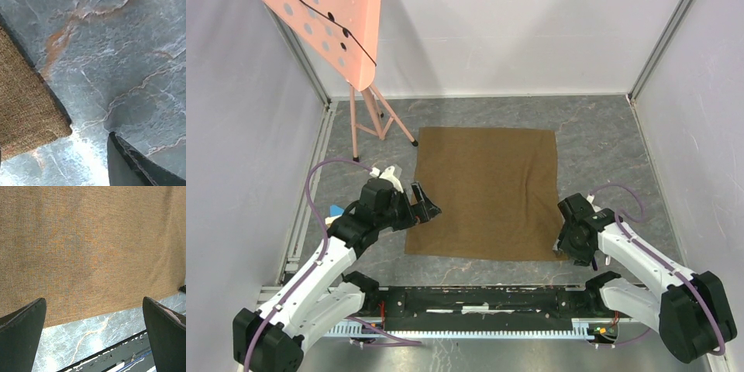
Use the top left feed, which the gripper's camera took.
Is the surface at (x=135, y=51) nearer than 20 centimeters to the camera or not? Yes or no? Yes
